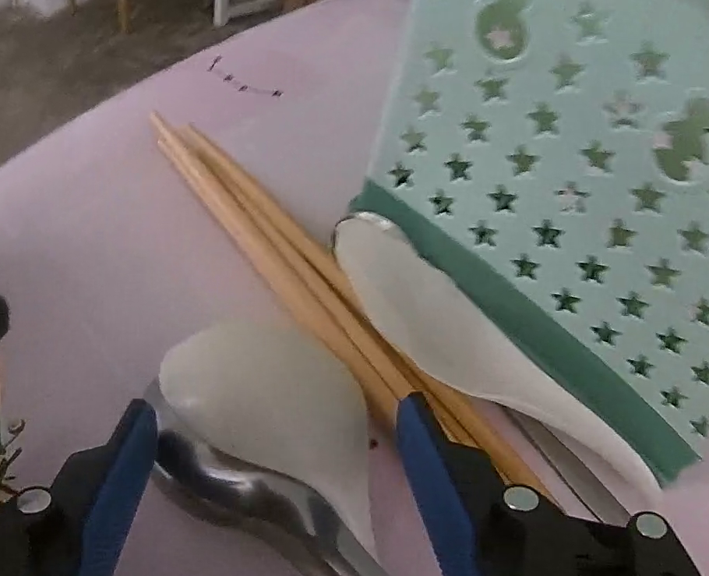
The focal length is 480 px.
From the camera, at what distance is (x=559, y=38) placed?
4.54 inches

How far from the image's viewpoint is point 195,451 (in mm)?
109

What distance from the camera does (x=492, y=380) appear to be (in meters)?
0.153

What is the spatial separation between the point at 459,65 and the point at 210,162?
10.7 cm

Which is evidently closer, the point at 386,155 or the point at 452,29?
the point at 452,29

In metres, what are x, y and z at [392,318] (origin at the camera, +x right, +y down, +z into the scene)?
(0.012, 0.009, 0.146)

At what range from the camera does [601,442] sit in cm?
15.3

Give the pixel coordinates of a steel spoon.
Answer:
[342, 546]

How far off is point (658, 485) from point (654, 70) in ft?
0.516

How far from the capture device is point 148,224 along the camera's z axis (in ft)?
0.578

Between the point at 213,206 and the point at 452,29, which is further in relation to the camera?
the point at 213,206

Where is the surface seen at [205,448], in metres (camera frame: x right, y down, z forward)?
(-0.036, 0.040, 0.110)

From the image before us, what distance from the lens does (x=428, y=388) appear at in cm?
14.5

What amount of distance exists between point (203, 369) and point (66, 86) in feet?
3.954

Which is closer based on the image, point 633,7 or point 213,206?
point 633,7

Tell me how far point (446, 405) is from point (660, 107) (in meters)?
0.108

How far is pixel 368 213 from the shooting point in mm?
186

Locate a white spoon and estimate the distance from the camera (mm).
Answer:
[272, 398], 119 mm

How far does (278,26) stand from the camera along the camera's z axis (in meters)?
0.311
